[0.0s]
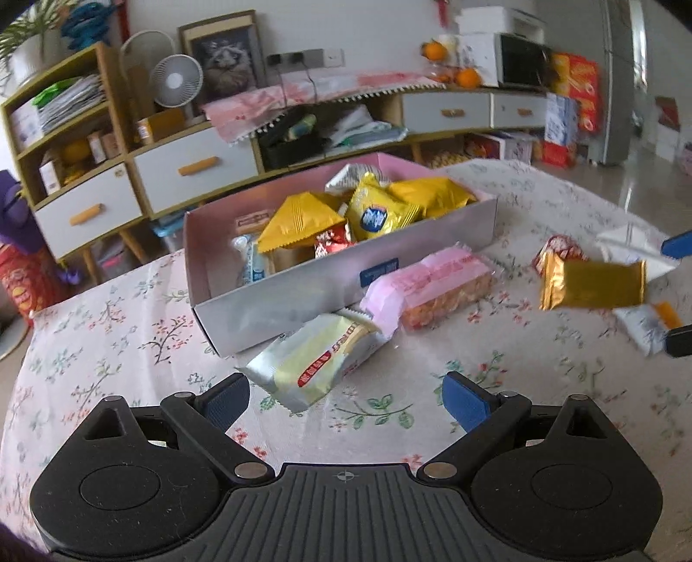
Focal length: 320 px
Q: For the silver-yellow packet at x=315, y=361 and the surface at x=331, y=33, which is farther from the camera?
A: surface at x=331, y=33
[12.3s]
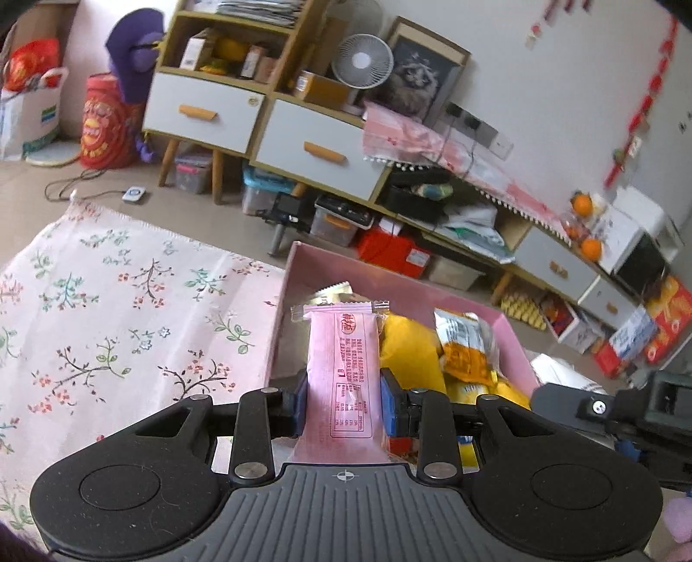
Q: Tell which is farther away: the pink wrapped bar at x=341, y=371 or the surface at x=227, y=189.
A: surface at x=227, y=189
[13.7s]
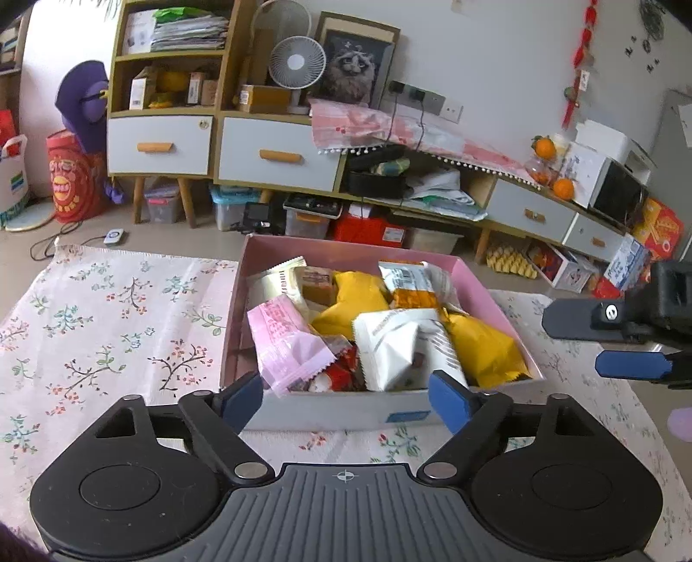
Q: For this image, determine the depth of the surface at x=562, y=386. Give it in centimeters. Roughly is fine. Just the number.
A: 30
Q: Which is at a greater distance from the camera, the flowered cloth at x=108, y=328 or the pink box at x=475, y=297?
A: pink box
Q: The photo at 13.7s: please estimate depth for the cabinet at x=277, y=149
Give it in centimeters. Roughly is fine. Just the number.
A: 85
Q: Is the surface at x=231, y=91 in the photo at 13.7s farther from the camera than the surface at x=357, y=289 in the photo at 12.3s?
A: Yep
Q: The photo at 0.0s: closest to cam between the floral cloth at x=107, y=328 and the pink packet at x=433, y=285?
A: pink packet
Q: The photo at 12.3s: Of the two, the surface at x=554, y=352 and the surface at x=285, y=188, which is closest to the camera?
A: surface at x=285, y=188
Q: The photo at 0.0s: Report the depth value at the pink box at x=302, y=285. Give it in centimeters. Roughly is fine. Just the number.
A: 20
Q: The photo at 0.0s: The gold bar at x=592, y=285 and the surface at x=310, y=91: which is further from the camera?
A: surface at x=310, y=91
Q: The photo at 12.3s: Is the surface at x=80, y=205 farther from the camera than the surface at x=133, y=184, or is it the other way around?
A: surface at x=133, y=184
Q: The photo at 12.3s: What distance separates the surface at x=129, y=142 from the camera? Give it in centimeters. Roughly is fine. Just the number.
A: 85
